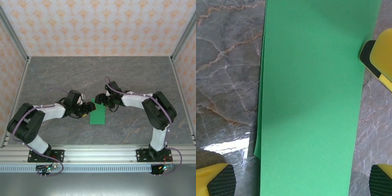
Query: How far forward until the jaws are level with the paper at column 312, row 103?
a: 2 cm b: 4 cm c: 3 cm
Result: b: 4 cm
